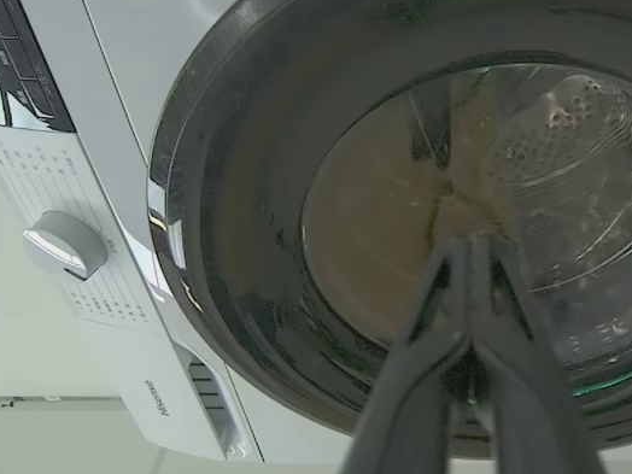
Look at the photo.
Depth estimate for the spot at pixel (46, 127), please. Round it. The distance from the camera to the spot at pixel (46, 127) is 17 in.
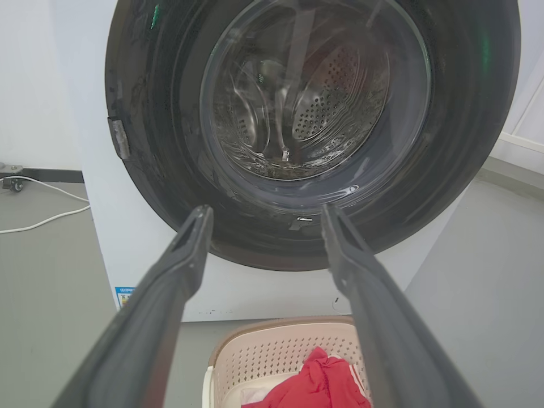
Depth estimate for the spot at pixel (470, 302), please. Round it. The distance from the camera to the spot at pixel (470, 302) is 31 in.
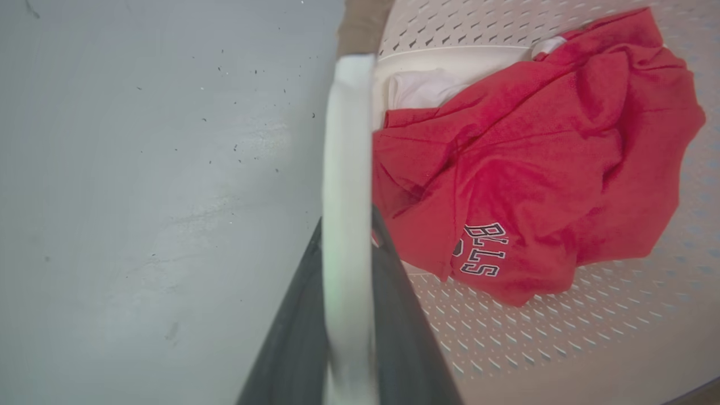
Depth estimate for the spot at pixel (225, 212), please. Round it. The distance from the camera to the spot at pixel (225, 212) is 10 in.
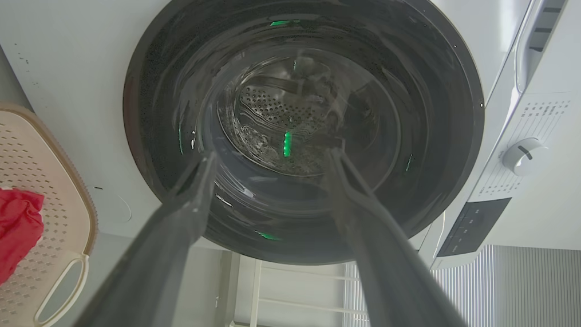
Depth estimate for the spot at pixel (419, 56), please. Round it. The distance from the camera to the spot at pixel (419, 56) is 13 in.
